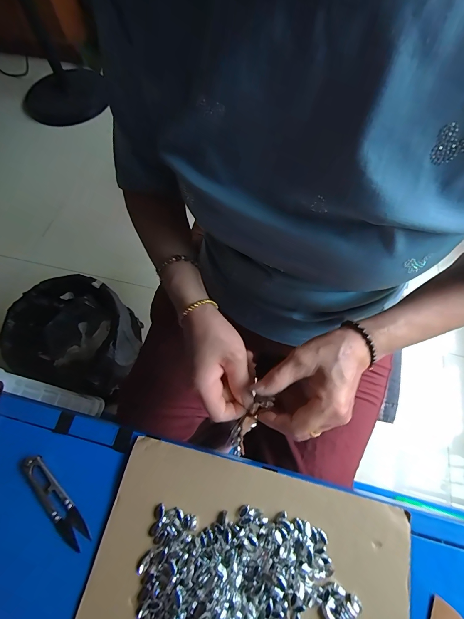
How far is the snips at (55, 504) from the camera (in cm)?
29.8
